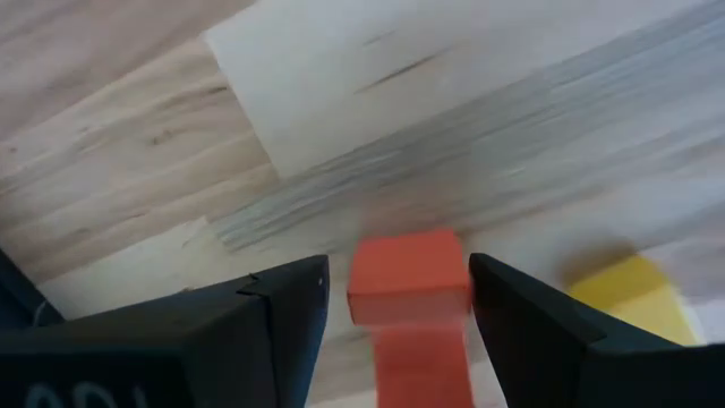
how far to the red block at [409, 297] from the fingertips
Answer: Approx. 2.2cm
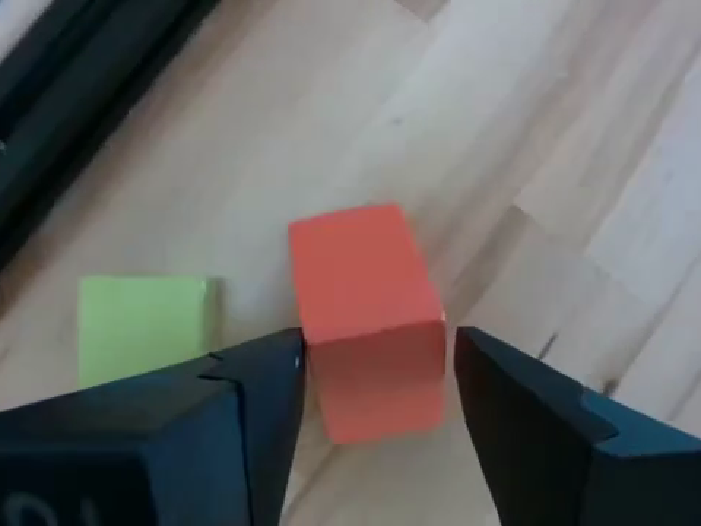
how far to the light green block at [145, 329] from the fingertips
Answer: Approx. 5.4cm
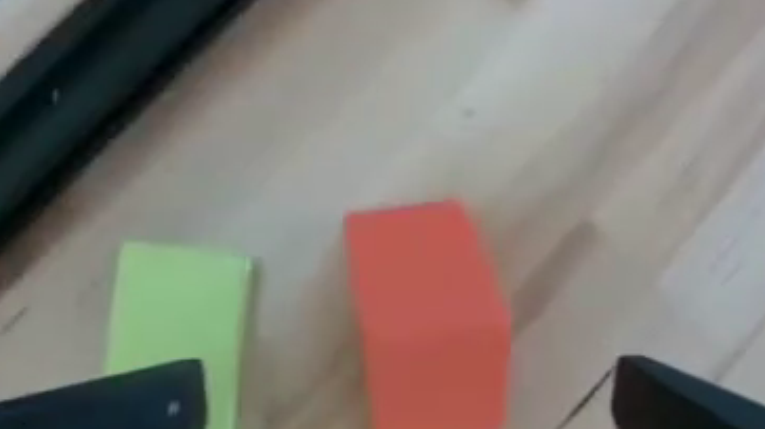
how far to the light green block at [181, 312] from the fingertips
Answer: Approx. 6.0cm
